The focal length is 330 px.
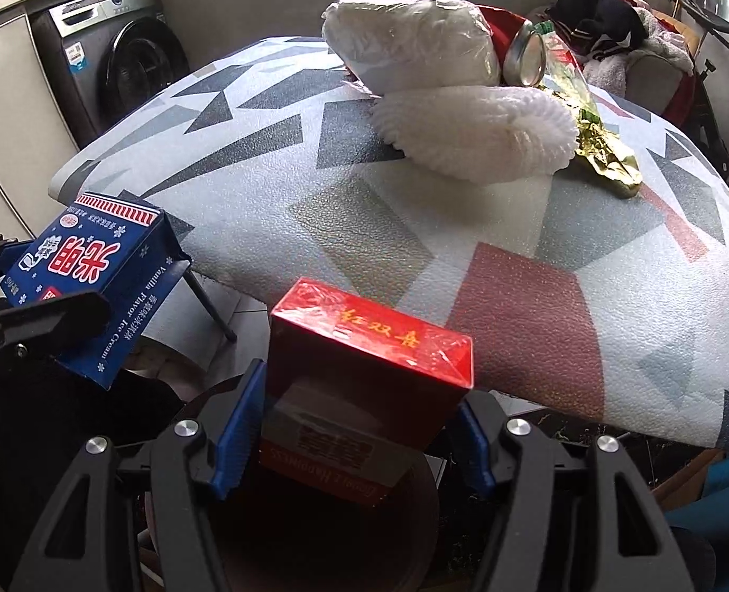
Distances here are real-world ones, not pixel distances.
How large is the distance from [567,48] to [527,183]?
11.8 cm

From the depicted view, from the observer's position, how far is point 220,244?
0.17 meters

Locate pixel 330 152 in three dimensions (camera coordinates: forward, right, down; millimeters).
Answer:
(212, -24, -100)

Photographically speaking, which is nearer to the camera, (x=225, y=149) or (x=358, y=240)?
(x=358, y=240)

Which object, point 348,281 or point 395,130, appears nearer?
point 348,281

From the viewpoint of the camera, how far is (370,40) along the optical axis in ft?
0.51

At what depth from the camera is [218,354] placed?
66.0 centimetres

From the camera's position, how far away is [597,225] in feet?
0.53

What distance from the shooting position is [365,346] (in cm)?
8.0

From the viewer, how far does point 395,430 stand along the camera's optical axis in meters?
0.09

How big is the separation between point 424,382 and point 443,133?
5.14 inches

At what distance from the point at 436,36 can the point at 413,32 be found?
14 millimetres

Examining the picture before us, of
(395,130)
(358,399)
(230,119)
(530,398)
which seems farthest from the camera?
(230,119)

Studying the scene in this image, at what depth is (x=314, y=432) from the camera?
9.9cm

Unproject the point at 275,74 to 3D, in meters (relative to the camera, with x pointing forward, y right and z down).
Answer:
(0.359, -0.120, -0.304)

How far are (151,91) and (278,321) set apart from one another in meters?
1.20

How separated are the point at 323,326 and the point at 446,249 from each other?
0.09 m

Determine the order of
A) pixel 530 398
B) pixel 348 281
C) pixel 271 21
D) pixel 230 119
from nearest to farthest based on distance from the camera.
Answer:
pixel 530 398 → pixel 348 281 → pixel 230 119 → pixel 271 21

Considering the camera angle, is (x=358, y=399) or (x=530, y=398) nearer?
(x=358, y=399)

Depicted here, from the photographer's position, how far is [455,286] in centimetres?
14.1

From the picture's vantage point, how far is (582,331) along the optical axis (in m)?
0.12

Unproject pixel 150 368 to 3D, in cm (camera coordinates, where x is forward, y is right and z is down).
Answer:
(60.3, -47.8, 16.7)

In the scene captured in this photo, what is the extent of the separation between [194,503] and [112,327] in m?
0.09
